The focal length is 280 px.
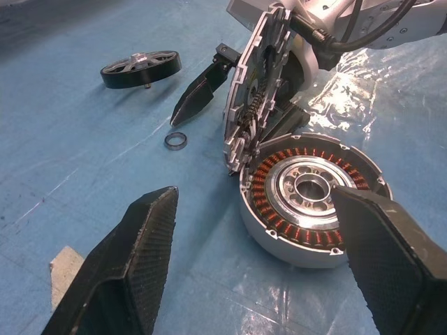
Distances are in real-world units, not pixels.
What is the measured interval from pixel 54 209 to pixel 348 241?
203 millimetres

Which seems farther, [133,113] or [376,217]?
[133,113]

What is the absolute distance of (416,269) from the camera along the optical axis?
0.198 feet

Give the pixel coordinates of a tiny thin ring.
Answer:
[176,140]

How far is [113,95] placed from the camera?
11.70 inches

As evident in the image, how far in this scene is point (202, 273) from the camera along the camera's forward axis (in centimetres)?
16.8

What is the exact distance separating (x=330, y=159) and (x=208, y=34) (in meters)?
0.291

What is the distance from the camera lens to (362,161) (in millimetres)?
186

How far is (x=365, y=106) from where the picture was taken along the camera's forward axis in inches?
10.88

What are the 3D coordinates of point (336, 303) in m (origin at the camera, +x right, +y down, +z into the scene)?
(0.063, 0.077, 0.155)

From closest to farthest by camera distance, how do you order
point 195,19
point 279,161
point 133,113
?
point 279,161 < point 133,113 < point 195,19

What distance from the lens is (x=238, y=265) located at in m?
0.170

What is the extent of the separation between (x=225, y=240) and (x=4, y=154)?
0.217 meters

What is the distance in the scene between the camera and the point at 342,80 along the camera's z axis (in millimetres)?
309

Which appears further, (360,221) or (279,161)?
(279,161)

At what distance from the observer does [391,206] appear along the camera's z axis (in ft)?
0.247

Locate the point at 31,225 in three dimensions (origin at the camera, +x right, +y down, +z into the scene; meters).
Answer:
(-0.139, 0.041, 0.193)

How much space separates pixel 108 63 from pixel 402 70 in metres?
0.359
